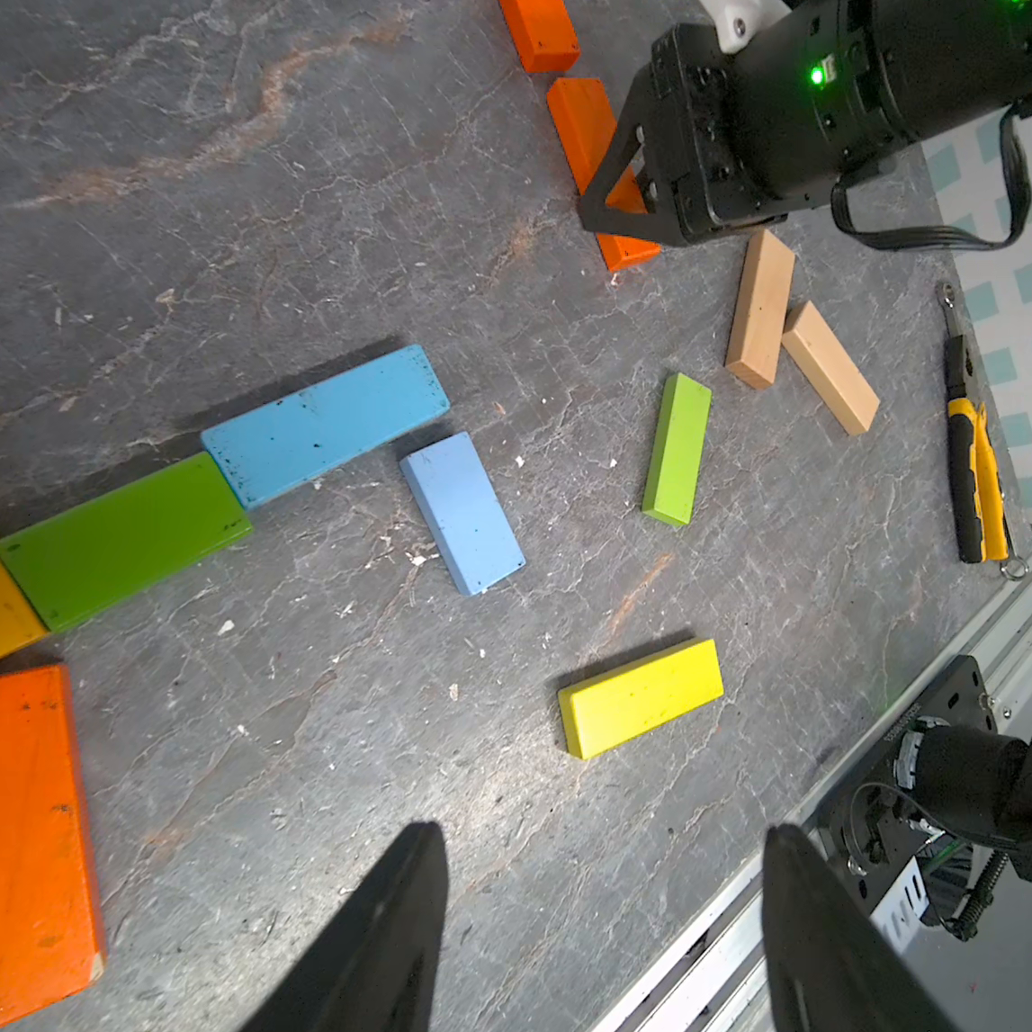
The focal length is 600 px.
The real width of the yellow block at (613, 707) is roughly 0.032 m.
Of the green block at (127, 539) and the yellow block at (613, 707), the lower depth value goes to the green block.
